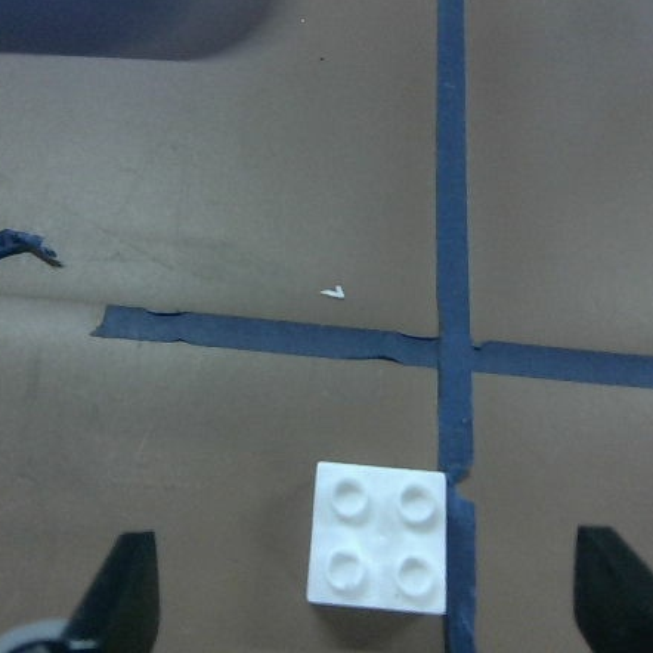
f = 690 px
<question>what depth is the white block at
Round it.</question>
<answer>16cm.</answer>
<question>would the white block be more than 7.8cm across</question>
<answer>No.</answer>
